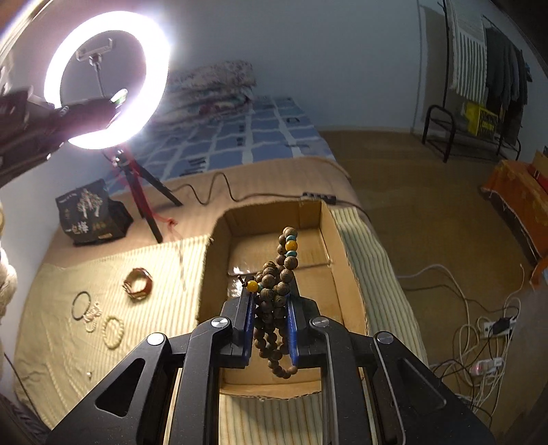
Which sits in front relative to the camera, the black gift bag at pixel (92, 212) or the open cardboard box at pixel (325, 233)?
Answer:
the open cardboard box
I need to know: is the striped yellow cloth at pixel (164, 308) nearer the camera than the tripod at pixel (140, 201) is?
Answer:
yes
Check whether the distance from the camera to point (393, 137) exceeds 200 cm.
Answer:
no
